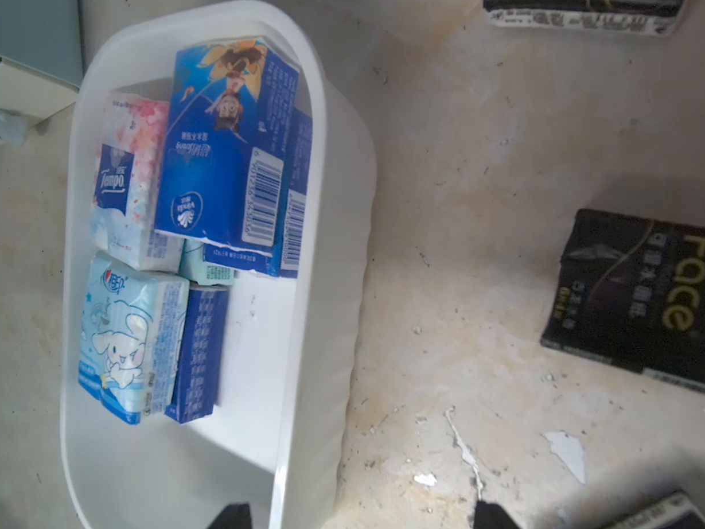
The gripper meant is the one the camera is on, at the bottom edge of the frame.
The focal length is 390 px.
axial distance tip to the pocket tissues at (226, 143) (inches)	4
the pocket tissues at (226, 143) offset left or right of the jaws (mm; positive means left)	47
